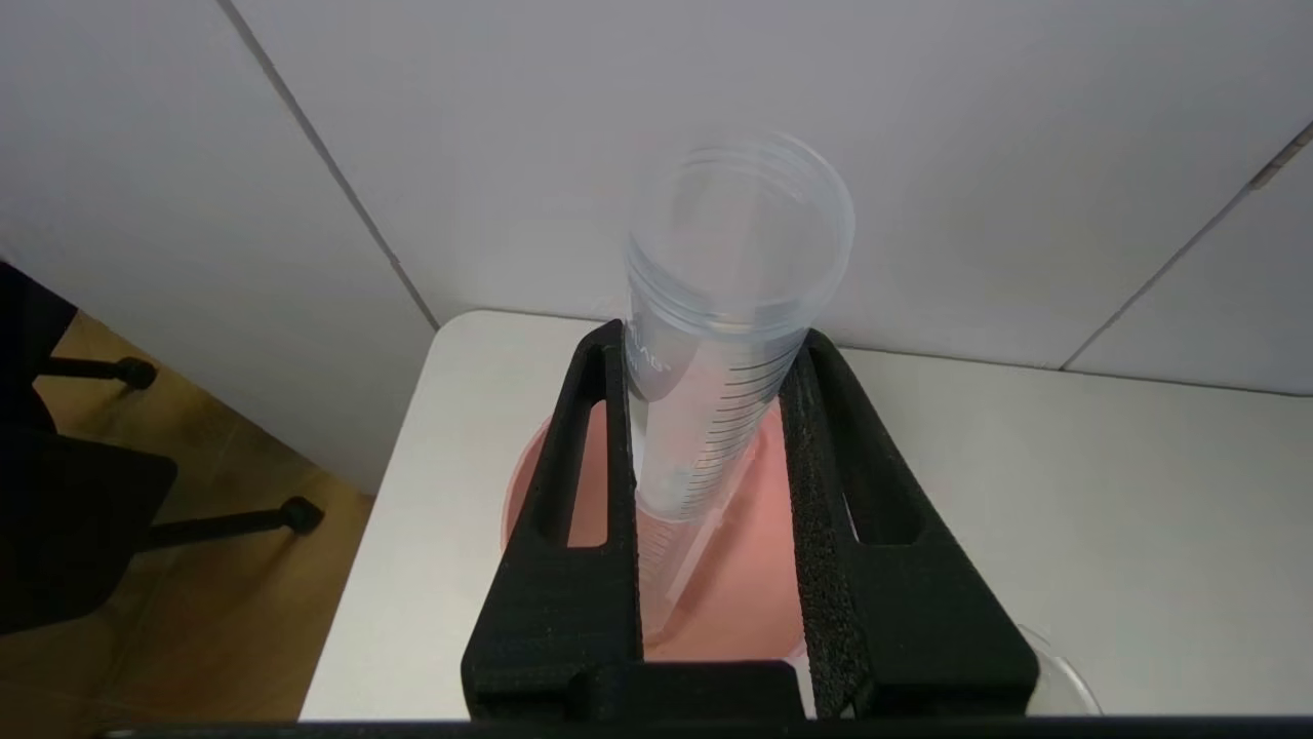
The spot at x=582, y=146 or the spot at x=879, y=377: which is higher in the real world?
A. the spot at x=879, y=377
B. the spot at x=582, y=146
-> B
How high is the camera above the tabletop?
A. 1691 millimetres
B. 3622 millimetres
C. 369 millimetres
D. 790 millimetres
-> C
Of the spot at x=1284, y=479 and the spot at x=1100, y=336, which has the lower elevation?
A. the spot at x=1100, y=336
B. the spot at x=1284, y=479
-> B
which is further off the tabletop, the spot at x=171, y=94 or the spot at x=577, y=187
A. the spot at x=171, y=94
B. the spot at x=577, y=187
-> A
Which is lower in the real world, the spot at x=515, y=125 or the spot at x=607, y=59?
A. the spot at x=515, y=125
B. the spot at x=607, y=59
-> A
